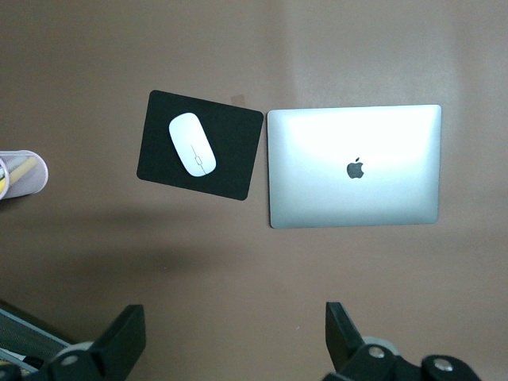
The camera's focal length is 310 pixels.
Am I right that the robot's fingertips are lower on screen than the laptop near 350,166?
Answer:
yes
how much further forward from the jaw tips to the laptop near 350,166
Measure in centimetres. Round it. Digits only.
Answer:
39
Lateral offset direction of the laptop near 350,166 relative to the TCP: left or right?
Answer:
right
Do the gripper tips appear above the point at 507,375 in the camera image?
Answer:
yes
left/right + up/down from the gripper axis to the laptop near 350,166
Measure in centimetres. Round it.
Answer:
18 to the right, then 8 up
